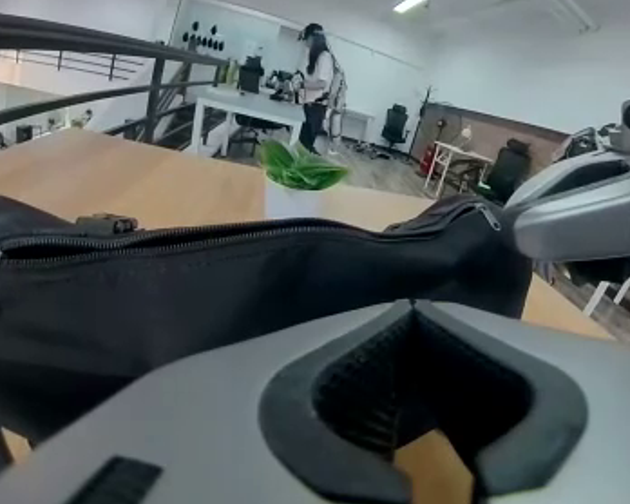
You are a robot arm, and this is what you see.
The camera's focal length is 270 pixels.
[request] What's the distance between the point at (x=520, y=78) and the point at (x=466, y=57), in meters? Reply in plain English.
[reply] About 1.48 metres, straight-line.
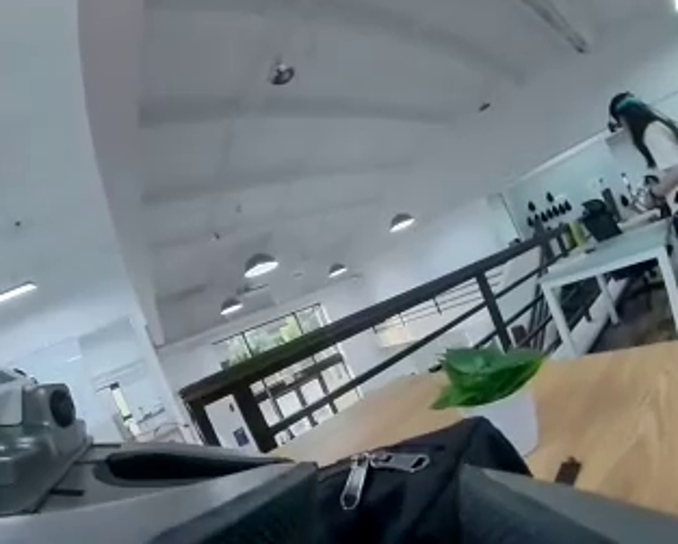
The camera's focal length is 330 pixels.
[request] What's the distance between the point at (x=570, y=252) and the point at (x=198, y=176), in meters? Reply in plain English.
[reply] About 4.53 metres, straight-line.
